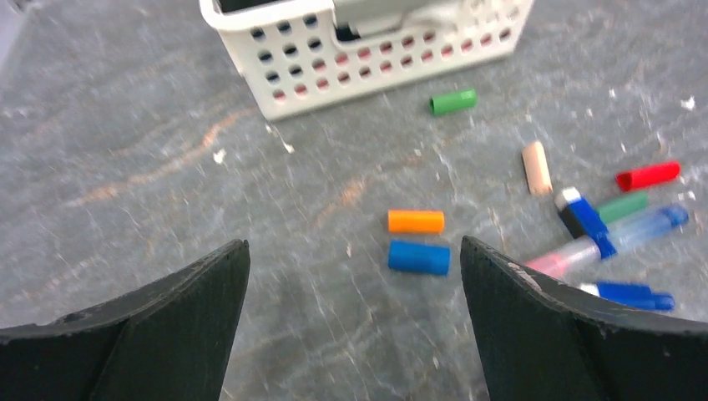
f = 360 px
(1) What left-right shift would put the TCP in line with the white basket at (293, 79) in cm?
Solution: left: 3.9
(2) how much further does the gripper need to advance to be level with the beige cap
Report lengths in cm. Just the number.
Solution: 6.8
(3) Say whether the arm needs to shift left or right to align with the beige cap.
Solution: right
